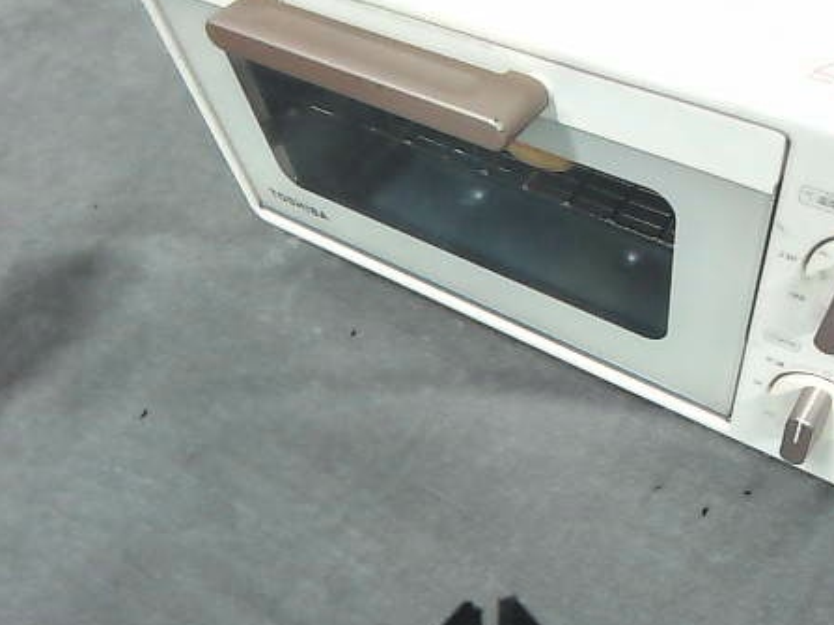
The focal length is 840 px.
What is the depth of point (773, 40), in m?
0.251
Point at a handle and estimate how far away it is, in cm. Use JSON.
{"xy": [472, 103], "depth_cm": 27.4}
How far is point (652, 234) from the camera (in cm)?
31.3
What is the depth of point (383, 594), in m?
0.396
